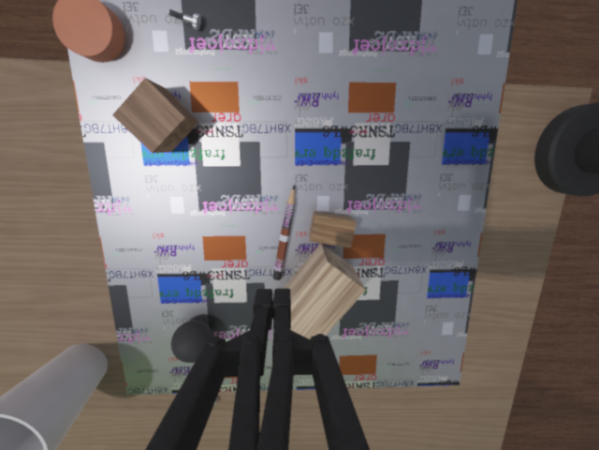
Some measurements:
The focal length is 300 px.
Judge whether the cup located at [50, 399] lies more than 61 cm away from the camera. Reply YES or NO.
NO.
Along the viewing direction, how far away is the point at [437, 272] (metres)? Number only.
0.338
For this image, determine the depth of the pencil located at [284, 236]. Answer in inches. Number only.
12.3
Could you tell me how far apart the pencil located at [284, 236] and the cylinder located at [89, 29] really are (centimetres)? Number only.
24.6
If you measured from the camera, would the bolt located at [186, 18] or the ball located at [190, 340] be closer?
bolt
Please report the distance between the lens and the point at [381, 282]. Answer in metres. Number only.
0.338
